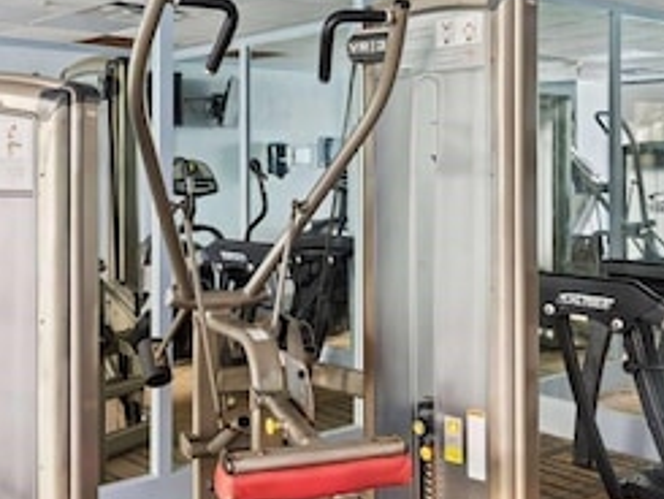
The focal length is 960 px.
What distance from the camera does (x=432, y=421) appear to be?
129 inches

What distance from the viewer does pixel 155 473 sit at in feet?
13.5

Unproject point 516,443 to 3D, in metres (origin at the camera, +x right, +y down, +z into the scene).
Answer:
(0.56, 0.60, 3.02)

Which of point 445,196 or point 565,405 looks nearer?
point 445,196

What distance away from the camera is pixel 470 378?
3.16 m

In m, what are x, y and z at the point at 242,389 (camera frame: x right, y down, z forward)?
(-0.31, 0.48, 3.26)

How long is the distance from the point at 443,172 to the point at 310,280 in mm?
3603

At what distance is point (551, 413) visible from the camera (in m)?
5.75

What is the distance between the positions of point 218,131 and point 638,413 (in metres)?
3.73

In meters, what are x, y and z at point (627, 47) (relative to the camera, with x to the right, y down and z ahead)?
(1.80, -1.24, 6.14)

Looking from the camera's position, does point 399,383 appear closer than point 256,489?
No

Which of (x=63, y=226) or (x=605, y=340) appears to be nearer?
(x=63, y=226)

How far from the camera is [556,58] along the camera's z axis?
604 cm

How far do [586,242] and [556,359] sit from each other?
79 cm

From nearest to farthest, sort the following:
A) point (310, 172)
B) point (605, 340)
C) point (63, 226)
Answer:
1. point (63, 226)
2. point (605, 340)
3. point (310, 172)

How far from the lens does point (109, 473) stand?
14.7ft

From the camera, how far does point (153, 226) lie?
186 inches

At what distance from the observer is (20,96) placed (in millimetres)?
2285

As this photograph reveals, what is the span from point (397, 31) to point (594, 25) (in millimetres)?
3578

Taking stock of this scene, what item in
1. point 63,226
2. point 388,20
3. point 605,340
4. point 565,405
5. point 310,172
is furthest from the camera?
point 310,172

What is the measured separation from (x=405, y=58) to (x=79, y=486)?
1824mm

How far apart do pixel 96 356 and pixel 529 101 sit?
4.99ft

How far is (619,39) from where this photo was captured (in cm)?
608
